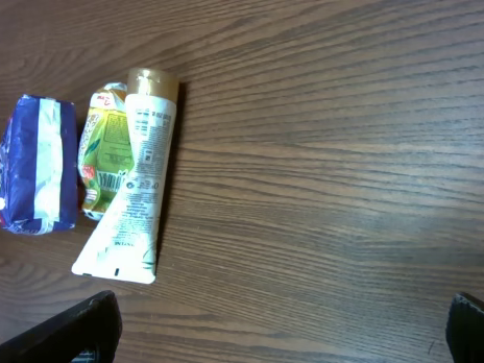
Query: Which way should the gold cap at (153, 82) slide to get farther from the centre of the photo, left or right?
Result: Left.
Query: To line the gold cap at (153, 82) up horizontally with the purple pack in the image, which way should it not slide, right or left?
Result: Right.
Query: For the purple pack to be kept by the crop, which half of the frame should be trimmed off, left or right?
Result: Right.
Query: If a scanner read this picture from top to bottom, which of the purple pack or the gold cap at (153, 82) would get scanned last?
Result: The purple pack.
